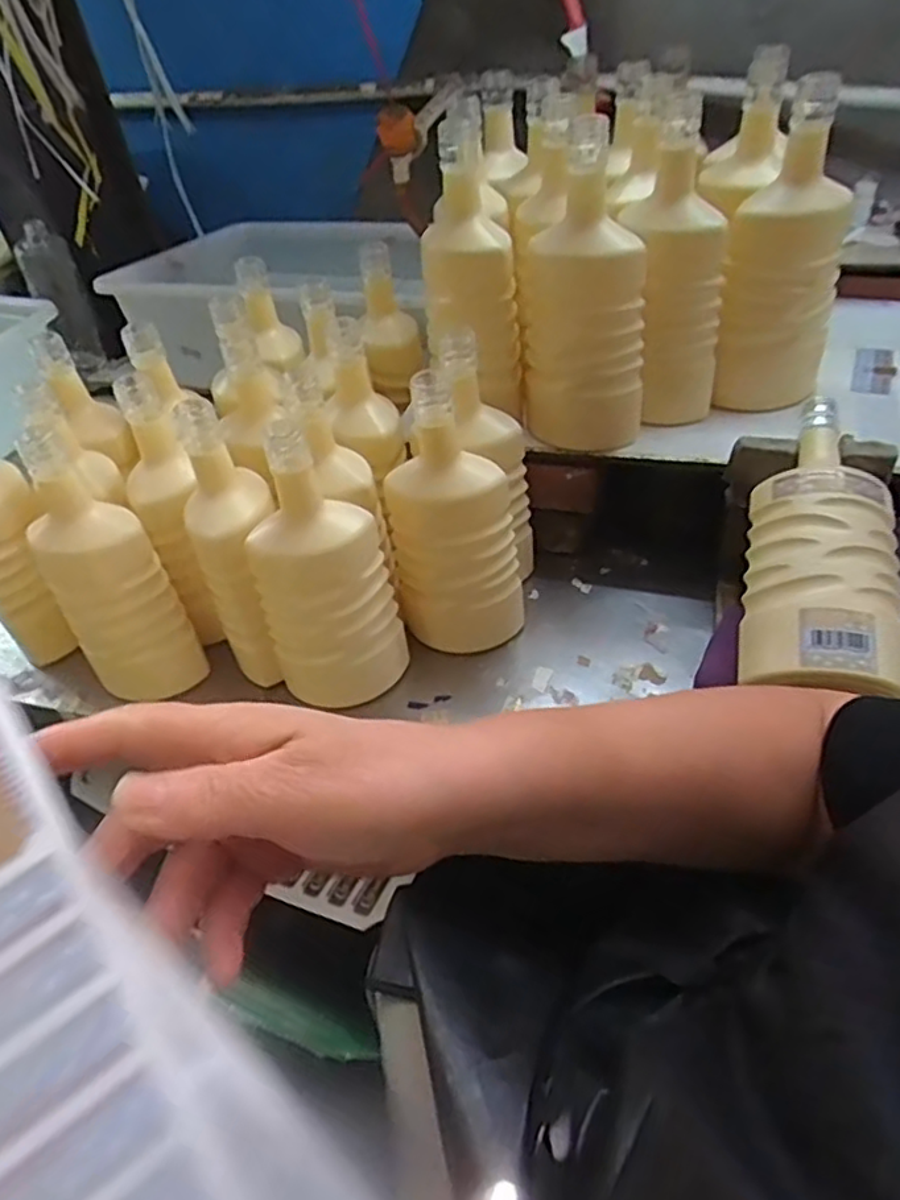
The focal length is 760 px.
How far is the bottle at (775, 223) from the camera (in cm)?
64.1
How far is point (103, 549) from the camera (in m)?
0.581
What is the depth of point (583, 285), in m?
0.582
